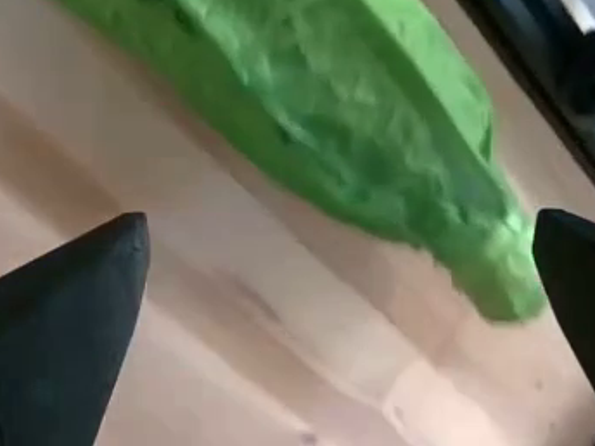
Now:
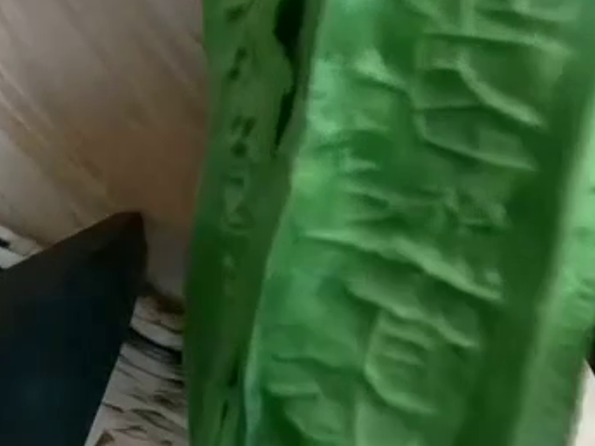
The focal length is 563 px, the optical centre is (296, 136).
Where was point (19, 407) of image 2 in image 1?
on the gripper
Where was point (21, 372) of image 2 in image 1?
on the gripper
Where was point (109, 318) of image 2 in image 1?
on the gripper
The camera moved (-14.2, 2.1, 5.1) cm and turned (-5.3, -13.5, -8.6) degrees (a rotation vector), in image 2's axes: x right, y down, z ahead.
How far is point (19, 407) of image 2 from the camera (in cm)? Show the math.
Match in image 1: it moves with the camera, so can't triangulate
Depth by eye ≈ 6.7 cm
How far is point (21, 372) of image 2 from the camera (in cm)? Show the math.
Match in image 1: it moves with the camera, so can't triangulate
Depth by eye ≈ 6.7 cm
